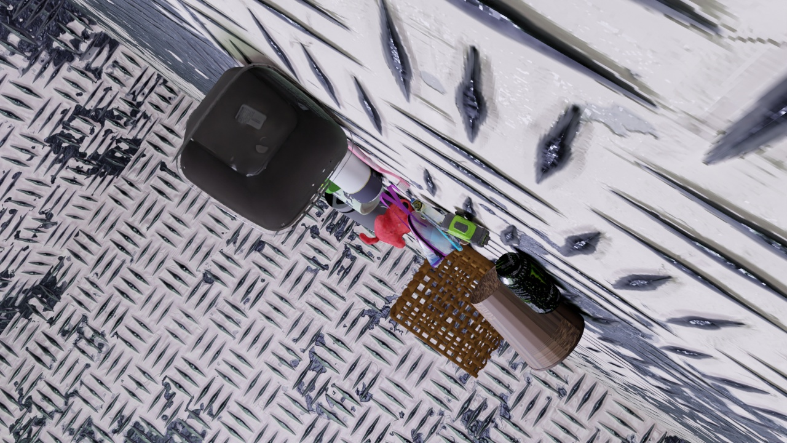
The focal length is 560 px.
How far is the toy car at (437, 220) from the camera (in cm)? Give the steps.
Opposite edges: (411, 201), (468, 243)
Physical size across the view ≈ 11.8 cm
Size in pixels = √((468 - 411)² + (243 - 201)²) = 71 px
Distance from the camera = focal length × physical size / size in pixels = 560 × 11.8 / 71 = 93.1 cm
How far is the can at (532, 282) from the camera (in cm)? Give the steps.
Opposite edges: (500, 256), (556, 307)
Physical size across the view ≈ 11.6 cm
Size in pixels = √((556 - 500)² + (307 - 256)²) = 76 px
Distance from the camera = focal length × physical size / size in pixels = 560 × 11.6 / 76 = 85.5 cm
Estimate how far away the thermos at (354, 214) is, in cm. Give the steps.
Opposite edges: (323, 195), (374, 228)
Physical size across the view ≈ 14.4 cm
Size in pixels = √((374 - 323)² + (228 - 195)²) = 61 px
Distance from the camera = focal length × physical size / size in pixels = 560 × 14.4 / 61 = 132.2 cm
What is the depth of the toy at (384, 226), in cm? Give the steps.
Opposite edges: (361, 233), (408, 233)
Physical size across the view ≈ 9.9 cm
Size in pixels = 408 - 361 = 47 px
Distance from the camera = focal length × physical size / size in pixels = 560 × 9.9 / 47 = 118.0 cm
